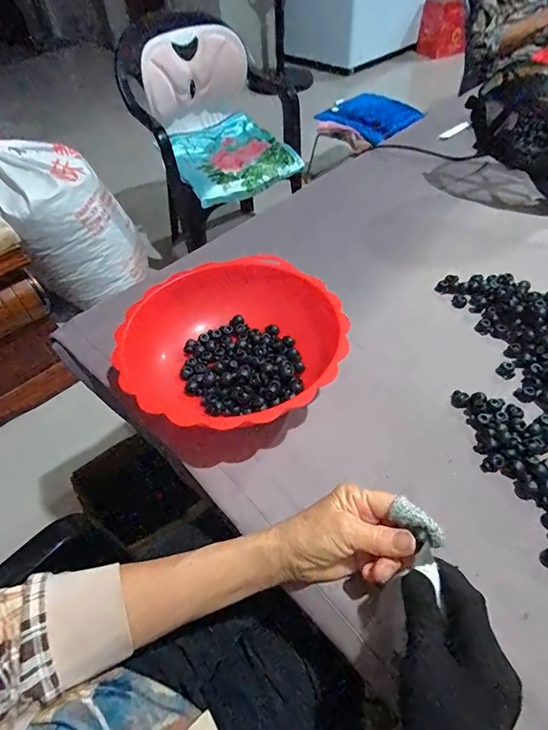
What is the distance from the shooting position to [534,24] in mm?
1506

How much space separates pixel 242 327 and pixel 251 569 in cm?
29.7

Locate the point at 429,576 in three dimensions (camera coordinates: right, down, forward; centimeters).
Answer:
(10.6, 14.4, 28.7)

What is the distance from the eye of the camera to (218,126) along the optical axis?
1474 millimetres

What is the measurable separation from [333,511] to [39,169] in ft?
3.926

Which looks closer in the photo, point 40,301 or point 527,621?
point 527,621

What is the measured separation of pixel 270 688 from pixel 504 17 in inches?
81.04

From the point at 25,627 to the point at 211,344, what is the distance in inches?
12.76

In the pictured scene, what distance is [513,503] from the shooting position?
15.17 inches

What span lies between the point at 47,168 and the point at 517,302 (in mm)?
1156

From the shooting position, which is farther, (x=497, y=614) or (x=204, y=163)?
(x=204, y=163)

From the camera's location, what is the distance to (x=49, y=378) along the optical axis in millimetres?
1163

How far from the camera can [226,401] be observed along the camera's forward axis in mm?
455

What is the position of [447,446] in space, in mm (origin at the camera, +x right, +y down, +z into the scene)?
(177, 84, 430)

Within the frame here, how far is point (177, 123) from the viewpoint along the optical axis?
4.776ft

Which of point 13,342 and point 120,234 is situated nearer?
point 13,342

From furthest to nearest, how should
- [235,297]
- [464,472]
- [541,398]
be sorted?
1. [235,297]
2. [541,398]
3. [464,472]

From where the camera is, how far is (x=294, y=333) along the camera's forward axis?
0.514 m

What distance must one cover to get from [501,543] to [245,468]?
24.0 cm

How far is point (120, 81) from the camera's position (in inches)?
48.64

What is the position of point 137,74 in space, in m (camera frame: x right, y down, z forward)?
(-0.400, -0.852, 1.233)

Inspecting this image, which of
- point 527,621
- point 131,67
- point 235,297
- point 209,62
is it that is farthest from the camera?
point 209,62

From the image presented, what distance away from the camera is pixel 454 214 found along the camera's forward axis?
764 millimetres
